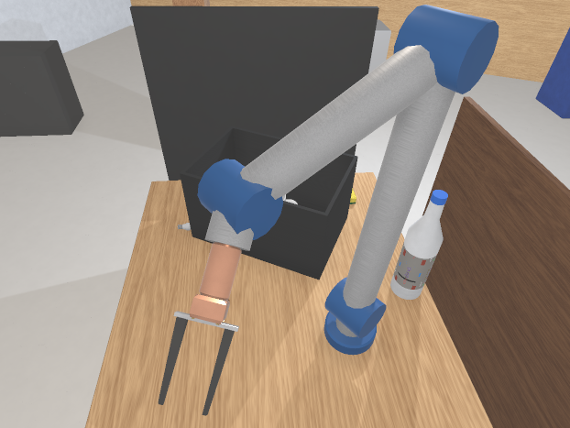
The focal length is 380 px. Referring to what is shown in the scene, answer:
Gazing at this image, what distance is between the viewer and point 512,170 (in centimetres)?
97.9

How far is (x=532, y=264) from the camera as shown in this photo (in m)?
0.925

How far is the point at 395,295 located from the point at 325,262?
0.190 m

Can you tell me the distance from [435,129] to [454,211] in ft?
2.744

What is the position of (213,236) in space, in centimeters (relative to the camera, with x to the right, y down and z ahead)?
(-9.8, 3.1, 52.1)

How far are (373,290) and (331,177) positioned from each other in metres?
0.431

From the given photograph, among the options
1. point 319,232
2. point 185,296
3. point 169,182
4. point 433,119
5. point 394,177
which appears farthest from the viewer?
point 169,182

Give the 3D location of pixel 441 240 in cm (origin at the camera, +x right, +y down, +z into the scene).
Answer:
(33.6, 5.7, 81.1)

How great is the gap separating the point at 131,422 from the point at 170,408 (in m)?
0.072

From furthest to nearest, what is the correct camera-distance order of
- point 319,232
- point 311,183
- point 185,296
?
point 311,183, point 185,296, point 319,232

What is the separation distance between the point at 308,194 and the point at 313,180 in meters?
0.060

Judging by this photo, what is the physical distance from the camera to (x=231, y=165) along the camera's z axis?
1.801 ft

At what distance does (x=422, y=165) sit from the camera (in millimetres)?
557

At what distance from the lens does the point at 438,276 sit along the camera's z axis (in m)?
1.408

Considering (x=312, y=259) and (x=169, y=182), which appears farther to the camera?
(x=169, y=182)

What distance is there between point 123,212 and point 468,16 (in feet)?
6.712

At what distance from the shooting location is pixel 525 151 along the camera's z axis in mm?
946

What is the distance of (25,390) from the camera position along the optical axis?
4.592ft

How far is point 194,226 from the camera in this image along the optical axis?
104.0 centimetres

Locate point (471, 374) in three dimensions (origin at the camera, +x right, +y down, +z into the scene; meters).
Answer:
(0.603, 0.519, 1.222)

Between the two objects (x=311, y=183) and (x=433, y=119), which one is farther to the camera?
(x=311, y=183)

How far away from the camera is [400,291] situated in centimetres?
92.2

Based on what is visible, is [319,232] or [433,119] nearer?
[433,119]
